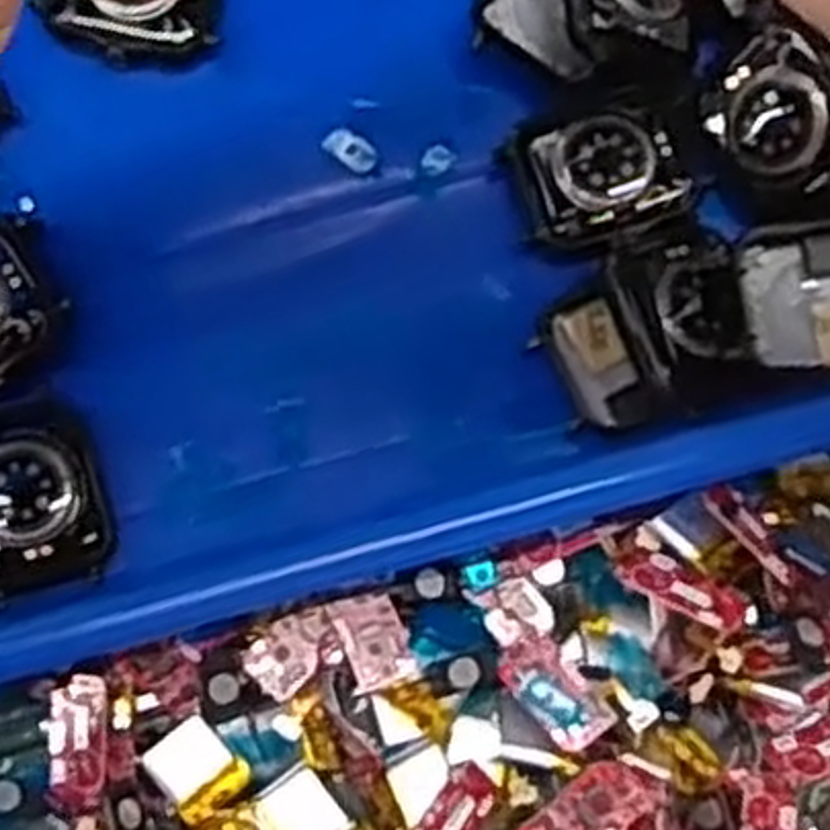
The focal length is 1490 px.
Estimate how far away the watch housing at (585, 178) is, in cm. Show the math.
Edges: (518, 204), (679, 144)
True span ≈ 4.1 cm
Span in the image = √((679 − 518)² + (204 − 144)²) = 172 px
Depth = focal length × true span / span in the image = 1490 × 4.1 / 172 = 35.5 cm
